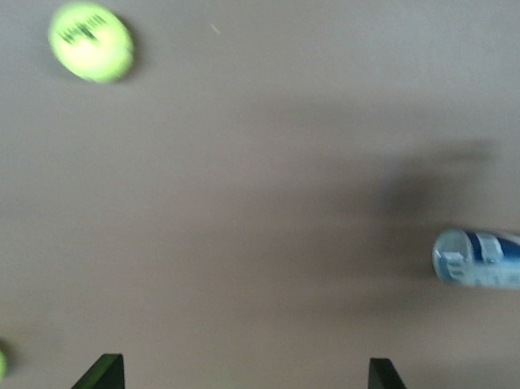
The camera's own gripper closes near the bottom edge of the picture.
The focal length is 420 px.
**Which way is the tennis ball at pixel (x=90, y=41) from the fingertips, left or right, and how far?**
15.6 centimetres to the left

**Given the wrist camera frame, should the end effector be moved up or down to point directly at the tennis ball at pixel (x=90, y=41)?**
Up

